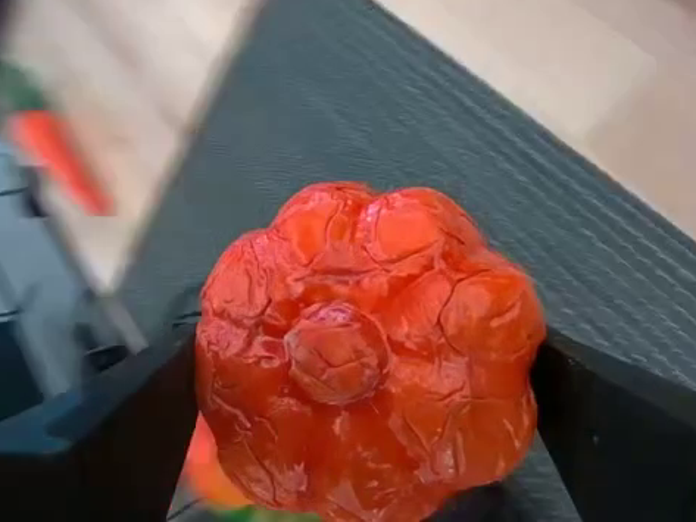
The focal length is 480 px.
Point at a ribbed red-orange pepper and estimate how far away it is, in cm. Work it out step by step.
Pixel: (373, 324)
Endpoints: (198, 340), (530, 365)
Size in the image = √((530 - 198)² + (365 - 340)²) = 333 px
Actual size ≈ 6.5 cm
Distance from the camera = focal length × actual size / size in the image = 480 × 6.5 / 333 = 9.4 cm
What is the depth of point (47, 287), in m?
2.284
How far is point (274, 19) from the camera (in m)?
0.337
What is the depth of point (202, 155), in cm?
38.9
